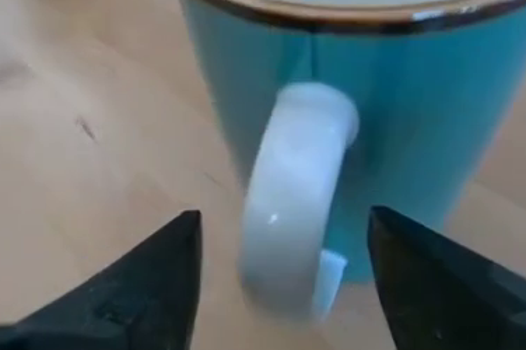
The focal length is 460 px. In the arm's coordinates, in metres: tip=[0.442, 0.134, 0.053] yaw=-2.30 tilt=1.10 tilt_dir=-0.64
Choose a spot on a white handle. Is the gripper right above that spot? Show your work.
White handle: at (290, 203)
Spot straight below the gripper: (289, 232)
Offset right in the image ≈ 0.002 m
Offset up in the image ≈ -0.010 m, after correcting for the viewing angle (in raw pixels, the point is above the landing spot)
Image right, in the arm's axes = (cos(yaw), sin(yaw)) = (cos(-2.30), sin(-2.30)) = (-0.666, -0.746)
Image up, in the arm's axes = (-sin(yaw), cos(yaw)) = (0.746, -0.666)
Move = offset right × image right + offset up × image up = 0.002 × (-0.666, -0.746) + (-0.010) × (0.746, -0.666) = (-0.009, 0.005) m
Target = tip + move = (0.442, 0.134) + (-0.009, 0.005) = (0.433, 0.139) m
Length of the move = √((-0.009)² + 0.005²) = 0.010 m
Lined up (within 0.02 m)? 0.010 < 0.02, so yes
